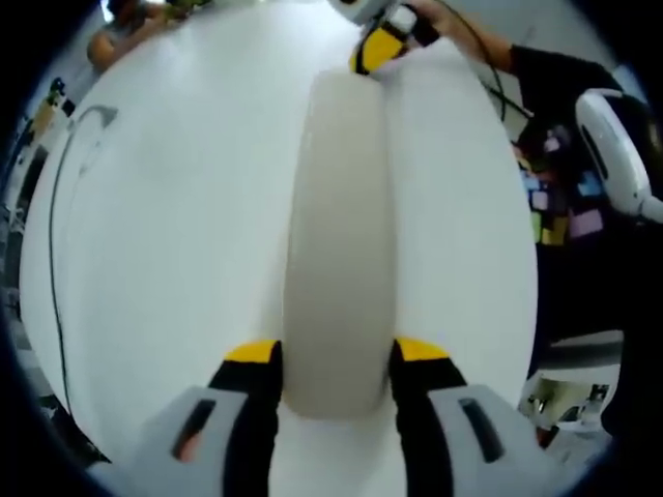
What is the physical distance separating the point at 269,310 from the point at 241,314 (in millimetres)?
18

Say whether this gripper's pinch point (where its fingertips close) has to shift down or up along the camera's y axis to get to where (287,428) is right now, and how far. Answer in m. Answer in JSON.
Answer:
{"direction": "down", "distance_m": 0.069}

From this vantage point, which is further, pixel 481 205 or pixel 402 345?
pixel 481 205

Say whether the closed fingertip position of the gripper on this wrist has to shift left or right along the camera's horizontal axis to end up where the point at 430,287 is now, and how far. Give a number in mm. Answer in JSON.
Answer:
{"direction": "right", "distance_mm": 66}

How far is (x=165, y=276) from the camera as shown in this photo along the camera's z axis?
11.7 cm

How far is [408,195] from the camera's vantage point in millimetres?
152

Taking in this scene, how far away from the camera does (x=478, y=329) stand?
0.441ft

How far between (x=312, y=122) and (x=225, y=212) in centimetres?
8.4

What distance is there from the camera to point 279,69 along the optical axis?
0.580 ft

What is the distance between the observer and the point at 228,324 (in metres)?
0.117

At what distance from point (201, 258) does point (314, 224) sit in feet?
0.272

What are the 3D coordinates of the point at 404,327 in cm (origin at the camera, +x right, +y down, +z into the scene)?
(4.3, 5.2, 12.9)

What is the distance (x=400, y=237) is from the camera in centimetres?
14.3

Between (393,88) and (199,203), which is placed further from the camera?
(393,88)

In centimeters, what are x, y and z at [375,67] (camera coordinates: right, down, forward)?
(3.2, -15.2, 13.4)

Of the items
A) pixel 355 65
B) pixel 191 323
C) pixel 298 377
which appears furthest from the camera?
pixel 355 65

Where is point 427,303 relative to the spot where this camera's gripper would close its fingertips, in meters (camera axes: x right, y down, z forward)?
(0.063, -0.012, 0.010)

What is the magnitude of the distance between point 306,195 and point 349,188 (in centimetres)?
2.3

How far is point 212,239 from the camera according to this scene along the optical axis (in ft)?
0.419

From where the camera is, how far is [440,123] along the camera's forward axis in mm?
180

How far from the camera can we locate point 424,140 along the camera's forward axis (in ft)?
0.555

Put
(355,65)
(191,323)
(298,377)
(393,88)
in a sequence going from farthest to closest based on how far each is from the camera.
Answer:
(393,88) > (355,65) > (191,323) > (298,377)

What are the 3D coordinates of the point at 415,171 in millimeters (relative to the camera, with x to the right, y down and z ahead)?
(63, -61, 159)

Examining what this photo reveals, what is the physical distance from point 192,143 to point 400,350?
21.8 centimetres

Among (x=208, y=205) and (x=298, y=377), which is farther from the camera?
(x=208, y=205)

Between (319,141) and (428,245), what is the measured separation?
0.331ft

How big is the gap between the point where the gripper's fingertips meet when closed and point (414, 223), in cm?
9.2
